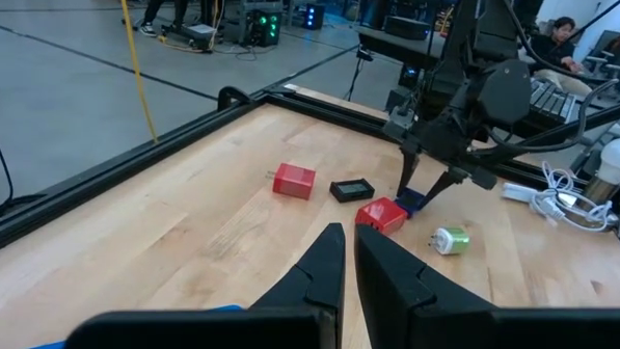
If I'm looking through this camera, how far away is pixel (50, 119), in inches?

86.2

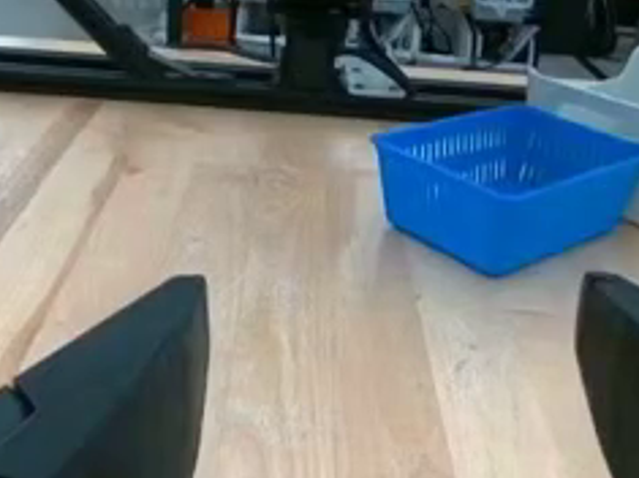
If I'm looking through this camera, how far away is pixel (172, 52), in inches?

32.7

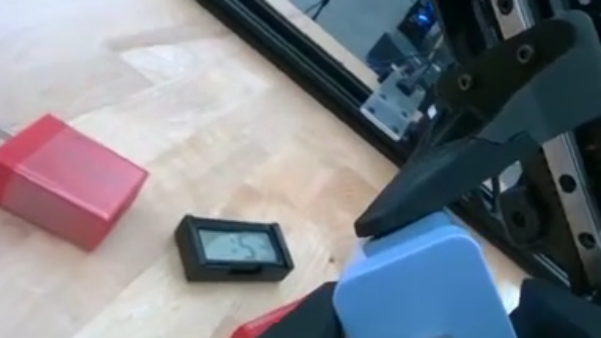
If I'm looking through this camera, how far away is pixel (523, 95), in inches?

5.2

